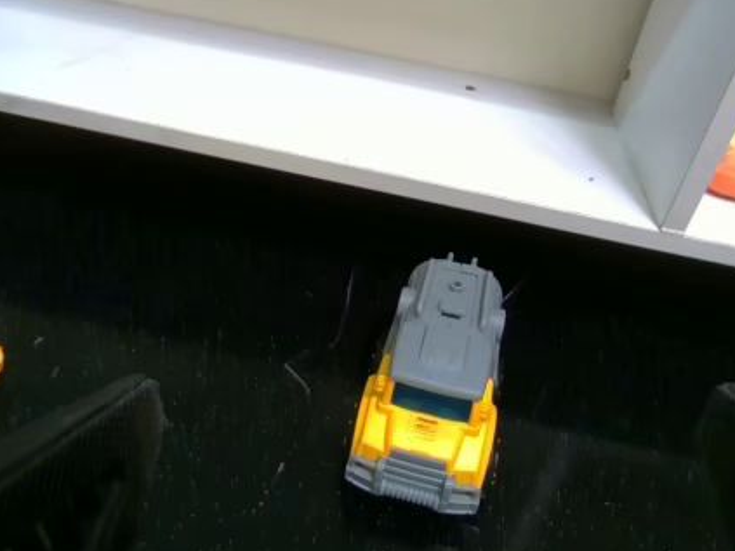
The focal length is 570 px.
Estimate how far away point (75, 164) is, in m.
0.439
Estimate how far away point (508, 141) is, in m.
0.349
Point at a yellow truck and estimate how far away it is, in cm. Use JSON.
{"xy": [423, 438], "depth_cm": 22.0}
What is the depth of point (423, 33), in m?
0.442
